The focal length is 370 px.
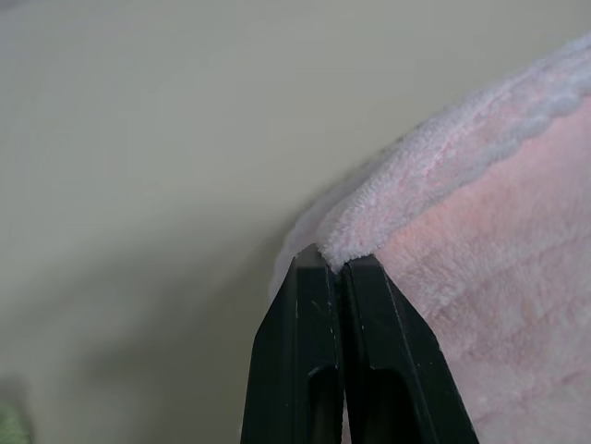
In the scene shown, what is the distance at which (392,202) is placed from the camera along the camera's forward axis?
0.092 metres

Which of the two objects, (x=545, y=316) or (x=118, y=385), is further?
(x=118, y=385)

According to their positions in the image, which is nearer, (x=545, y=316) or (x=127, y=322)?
(x=545, y=316)

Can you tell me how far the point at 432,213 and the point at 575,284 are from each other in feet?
0.128

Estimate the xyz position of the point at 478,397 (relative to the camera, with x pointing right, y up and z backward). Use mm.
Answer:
(42, -40, -84)

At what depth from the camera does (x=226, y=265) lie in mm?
137

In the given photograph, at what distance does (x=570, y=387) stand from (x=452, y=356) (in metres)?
0.027

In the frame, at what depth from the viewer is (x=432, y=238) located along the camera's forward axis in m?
0.095

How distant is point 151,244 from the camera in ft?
0.490

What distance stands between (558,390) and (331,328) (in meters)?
0.061

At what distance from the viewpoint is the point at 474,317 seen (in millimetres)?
89

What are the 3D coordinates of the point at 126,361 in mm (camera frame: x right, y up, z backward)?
(-58, -47, -124)

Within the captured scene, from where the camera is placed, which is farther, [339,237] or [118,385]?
[118,385]

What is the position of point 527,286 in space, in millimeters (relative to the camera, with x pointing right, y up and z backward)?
(59, -16, -91)

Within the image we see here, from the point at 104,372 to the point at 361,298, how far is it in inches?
4.00

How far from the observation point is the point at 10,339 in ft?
0.448

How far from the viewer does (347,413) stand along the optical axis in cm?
7.2

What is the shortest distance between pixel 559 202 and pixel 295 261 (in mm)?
77

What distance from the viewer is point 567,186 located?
102 mm

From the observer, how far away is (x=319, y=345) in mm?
62
